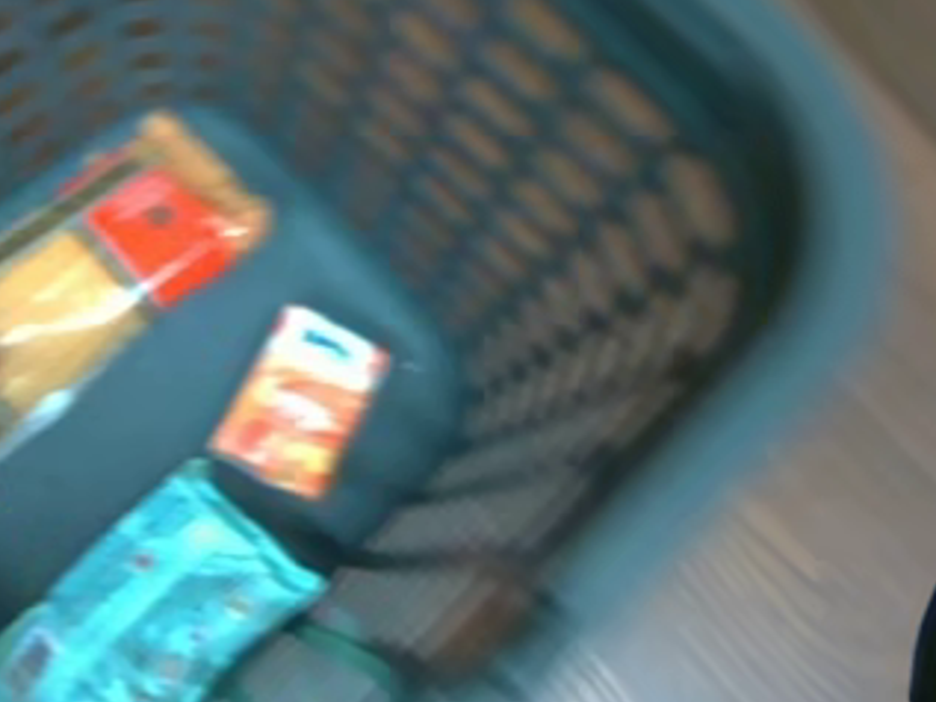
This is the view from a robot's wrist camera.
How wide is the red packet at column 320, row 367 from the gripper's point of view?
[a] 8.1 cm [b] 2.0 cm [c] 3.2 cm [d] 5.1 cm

[d]

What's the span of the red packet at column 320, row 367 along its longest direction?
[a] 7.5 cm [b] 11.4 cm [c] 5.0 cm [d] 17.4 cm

[a]

